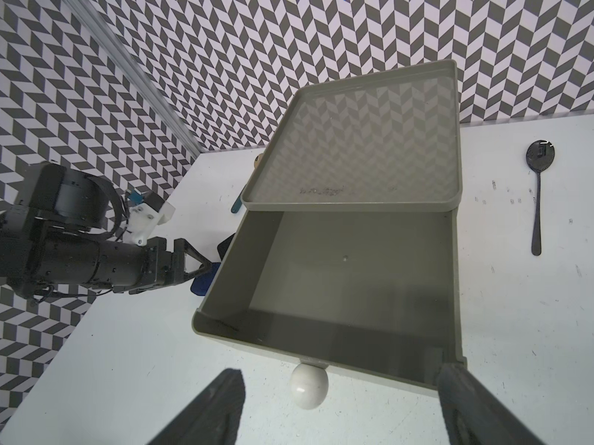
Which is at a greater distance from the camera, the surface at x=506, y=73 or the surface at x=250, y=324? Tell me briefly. Farther: the surface at x=506, y=73
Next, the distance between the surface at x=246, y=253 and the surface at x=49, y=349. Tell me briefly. Looks like 23.5 inches.
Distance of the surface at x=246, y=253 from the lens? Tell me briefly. I'd estimate 10.0 inches.
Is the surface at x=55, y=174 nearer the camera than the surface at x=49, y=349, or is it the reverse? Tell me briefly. The surface at x=55, y=174, by the look of it.
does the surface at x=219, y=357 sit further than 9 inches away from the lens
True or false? true
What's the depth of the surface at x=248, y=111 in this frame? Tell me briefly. I'd estimate 26.5 inches.
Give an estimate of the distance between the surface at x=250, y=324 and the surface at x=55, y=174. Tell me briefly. Around 10.6 inches, point to point.
